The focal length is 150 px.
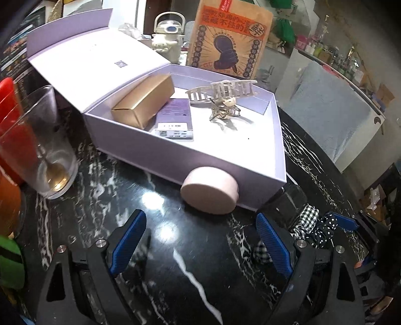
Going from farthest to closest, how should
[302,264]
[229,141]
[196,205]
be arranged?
[229,141] > [196,205] > [302,264]

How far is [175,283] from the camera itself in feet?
0.343

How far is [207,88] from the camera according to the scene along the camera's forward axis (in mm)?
237

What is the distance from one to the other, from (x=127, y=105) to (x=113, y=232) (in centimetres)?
15.5

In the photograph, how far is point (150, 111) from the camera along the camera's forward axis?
0.626 feet

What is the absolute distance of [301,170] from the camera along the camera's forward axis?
0.700 feet

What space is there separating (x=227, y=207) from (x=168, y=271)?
0.257ft

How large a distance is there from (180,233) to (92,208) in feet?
0.320

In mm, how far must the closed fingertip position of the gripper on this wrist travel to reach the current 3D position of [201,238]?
31

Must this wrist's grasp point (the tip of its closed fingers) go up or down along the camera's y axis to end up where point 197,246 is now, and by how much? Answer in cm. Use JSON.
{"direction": "down", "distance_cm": 3.6}

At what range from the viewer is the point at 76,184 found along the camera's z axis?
0.140m

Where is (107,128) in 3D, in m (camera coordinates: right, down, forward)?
(-0.096, -0.042, 0.136)

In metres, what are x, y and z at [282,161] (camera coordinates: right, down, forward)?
(0.078, -0.007, 0.129)

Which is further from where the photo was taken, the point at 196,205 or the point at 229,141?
the point at 229,141

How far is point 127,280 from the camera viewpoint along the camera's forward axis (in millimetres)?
97

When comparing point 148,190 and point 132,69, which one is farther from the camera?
point 132,69

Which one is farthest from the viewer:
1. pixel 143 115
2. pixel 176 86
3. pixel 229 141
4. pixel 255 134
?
pixel 176 86

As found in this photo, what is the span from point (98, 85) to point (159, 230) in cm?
19.6

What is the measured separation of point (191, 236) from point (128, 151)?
0.364 feet

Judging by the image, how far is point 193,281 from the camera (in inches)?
4.25

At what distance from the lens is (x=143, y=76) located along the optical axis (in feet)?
0.676

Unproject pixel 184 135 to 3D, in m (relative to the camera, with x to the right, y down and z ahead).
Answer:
(-0.021, -0.045, 0.198)

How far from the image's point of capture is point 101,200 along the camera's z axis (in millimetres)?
137

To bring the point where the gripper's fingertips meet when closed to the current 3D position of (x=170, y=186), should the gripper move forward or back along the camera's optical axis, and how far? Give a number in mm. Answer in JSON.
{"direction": "forward", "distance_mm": 31}

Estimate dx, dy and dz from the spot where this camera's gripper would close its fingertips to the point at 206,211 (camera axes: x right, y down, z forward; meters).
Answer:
(0.006, 0.006, 0.016)

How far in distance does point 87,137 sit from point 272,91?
203.3 cm

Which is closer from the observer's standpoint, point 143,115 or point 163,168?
point 163,168
